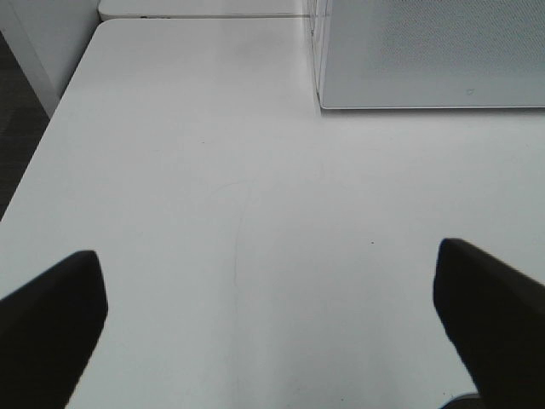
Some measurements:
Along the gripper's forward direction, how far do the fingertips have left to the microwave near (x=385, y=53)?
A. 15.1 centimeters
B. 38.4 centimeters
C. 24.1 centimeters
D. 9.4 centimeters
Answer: B. 38.4 centimeters
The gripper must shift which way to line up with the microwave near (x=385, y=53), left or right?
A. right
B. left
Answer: A. right
